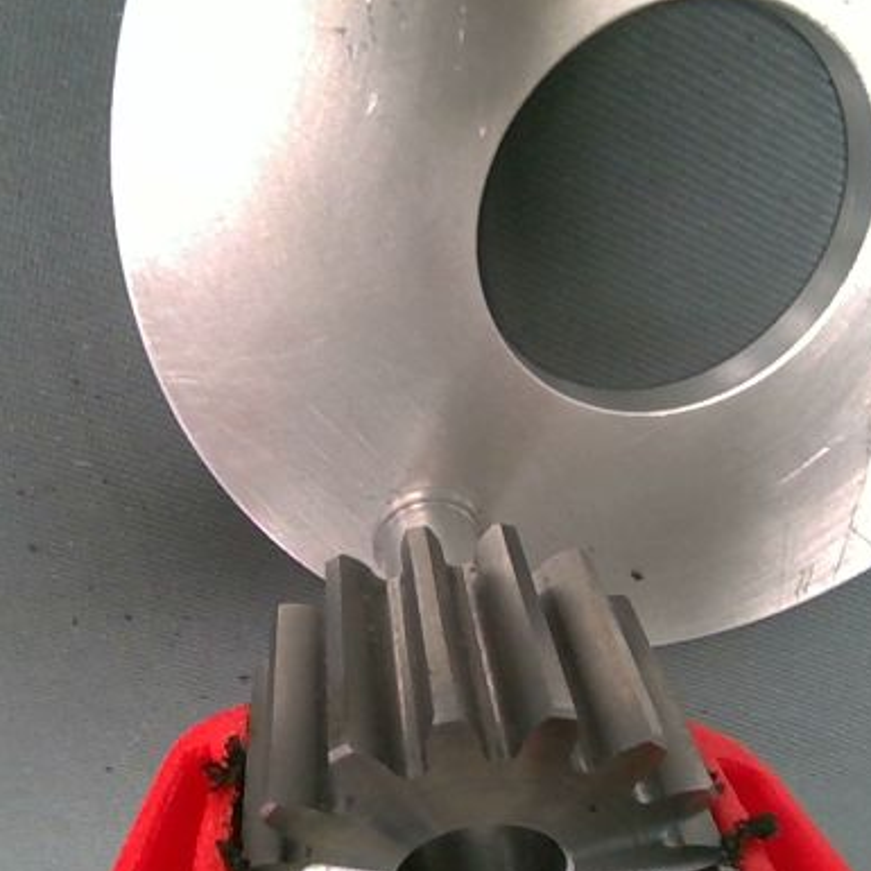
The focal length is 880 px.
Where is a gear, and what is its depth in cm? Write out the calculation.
Pixel: (478, 788)
Edges: (249, 762), (700, 762)
Size in the image = 700 − 249 = 451 px
Real size ≈ 3.8 cm
Distance from the camera = focal length × real size / size in the image = 880 × 3.8 / 451 = 7.4 cm
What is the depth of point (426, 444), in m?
0.120
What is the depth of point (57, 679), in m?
0.148
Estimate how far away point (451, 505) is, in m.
0.124
